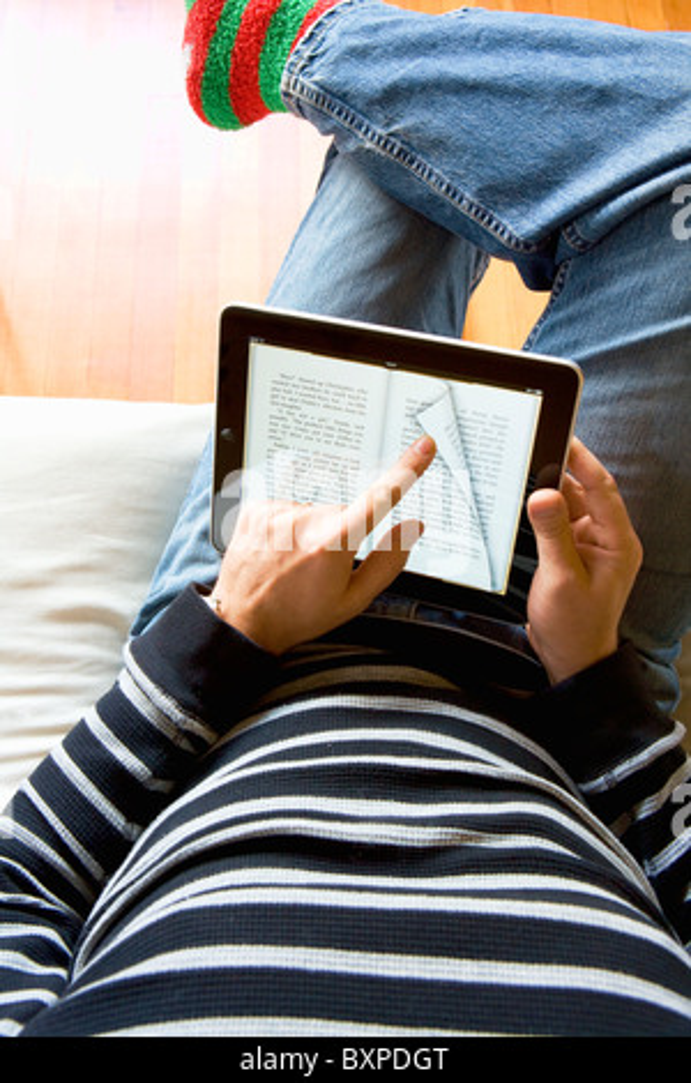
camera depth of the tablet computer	840 mm
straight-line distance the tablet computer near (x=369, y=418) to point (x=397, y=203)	236 mm
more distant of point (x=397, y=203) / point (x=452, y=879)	Point (x=397, y=203)
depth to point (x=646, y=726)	828 mm
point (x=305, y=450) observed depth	865 mm
